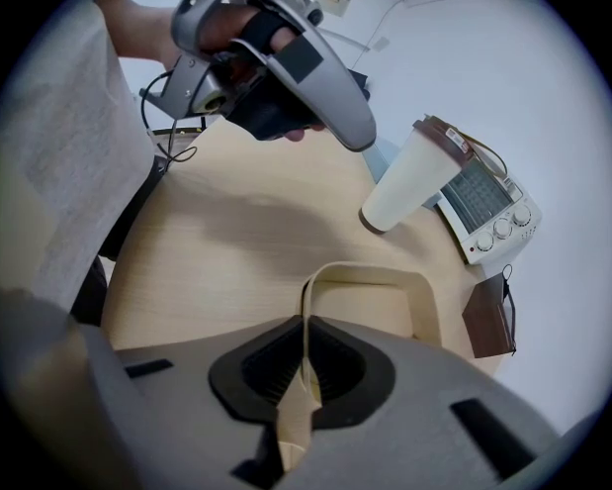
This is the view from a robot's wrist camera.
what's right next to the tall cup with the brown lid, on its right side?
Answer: a white toaster oven with knobs
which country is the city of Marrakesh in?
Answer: Marrakesh is in Morocco.
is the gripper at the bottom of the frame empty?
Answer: No, it's pinching the rim of a tan container.
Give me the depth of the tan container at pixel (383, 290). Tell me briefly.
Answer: 17.3cm, roughly.
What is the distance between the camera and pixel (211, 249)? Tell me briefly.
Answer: About 16.0cm from the camera.
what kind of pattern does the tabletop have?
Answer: It has a light wood-grain pattern.
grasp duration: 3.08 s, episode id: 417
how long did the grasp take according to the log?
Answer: The grasp took 3.08 s.
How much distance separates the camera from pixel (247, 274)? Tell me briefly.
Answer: About 16.0cm.
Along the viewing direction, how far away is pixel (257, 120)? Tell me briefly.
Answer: 10.1cm from the camera.
